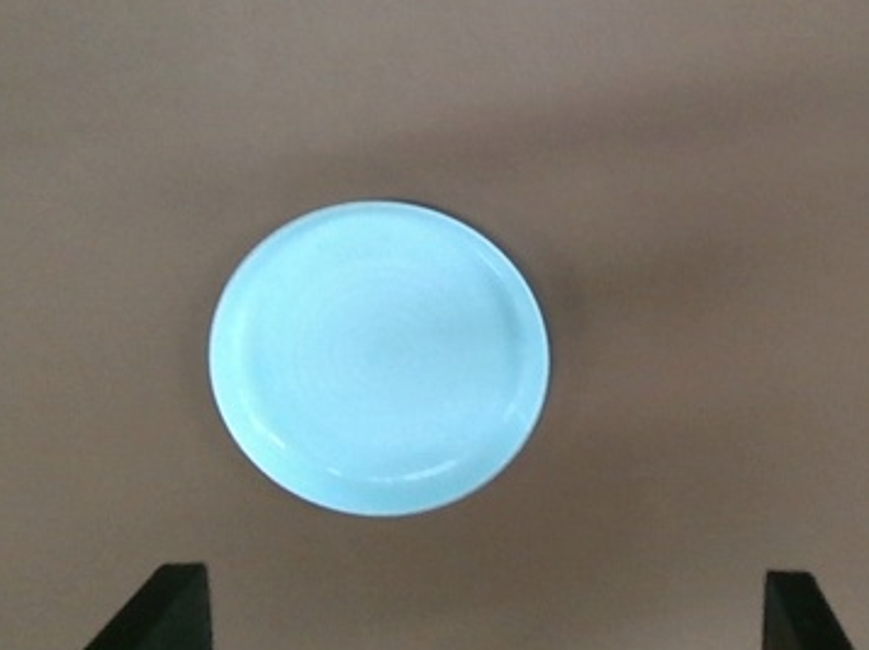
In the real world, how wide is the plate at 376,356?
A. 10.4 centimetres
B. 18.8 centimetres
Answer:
B
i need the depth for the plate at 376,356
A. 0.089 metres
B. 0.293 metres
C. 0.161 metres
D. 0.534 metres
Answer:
D
